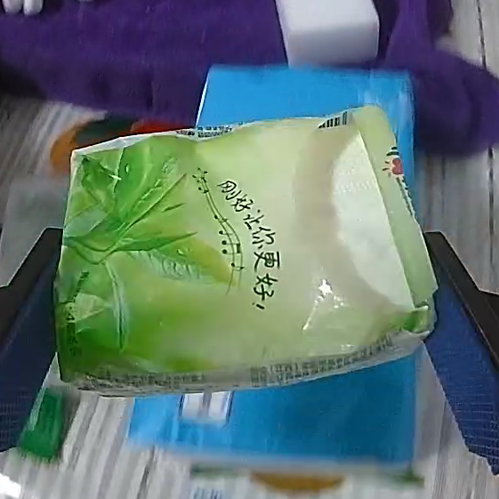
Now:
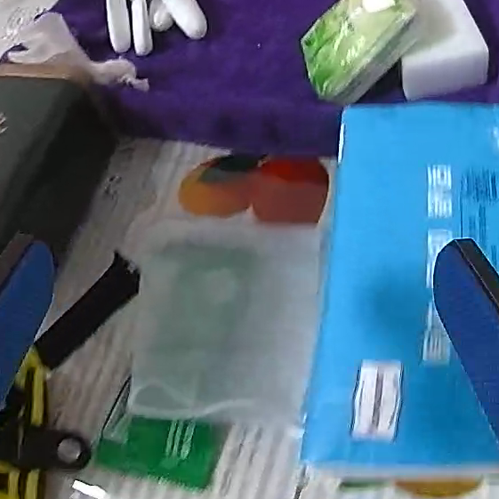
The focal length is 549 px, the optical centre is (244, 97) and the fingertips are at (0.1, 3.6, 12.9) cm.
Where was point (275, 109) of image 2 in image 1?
[156, 72]
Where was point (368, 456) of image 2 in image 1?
[223, 441]
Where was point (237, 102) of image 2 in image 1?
[119, 64]
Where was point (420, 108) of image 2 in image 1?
[290, 72]
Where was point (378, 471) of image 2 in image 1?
[233, 459]
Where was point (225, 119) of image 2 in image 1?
[105, 81]
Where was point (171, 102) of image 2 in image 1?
[53, 62]
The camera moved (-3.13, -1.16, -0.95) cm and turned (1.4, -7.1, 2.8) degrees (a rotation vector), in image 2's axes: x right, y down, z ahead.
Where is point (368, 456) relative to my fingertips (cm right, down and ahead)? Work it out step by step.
In image 1: (223, 441)
Lens distortion: too large to triangulate
Depth by eye ≈ 14.6 cm
Right of the camera ≈ 4.0 cm
Down from the camera ≈ 11.6 cm
From the fingertips = (right, down, depth) - fingertips = (4.0, 11.6, 14.6) - (0.1, 3.6, 12.9) = (3.9, 8.0, 1.7) cm
Would closing now pinch that exact spot? no
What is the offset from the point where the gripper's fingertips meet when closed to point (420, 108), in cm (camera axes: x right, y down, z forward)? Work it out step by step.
In image 1: (290, 72)
Lens distortion: too large to triangulate
Depth by eye ≈ 23.1 cm
Right of the camera ≈ 7.7 cm
Down from the camera ≈ 0.5 cm
From the fingertips = (right, down, depth) - fingertips = (7.7, 0.5, 23.1) - (0.1, 3.6, 12.9) = (7.6, -3.1, 10.2) cm
Would closing now pinch that exact spot? no
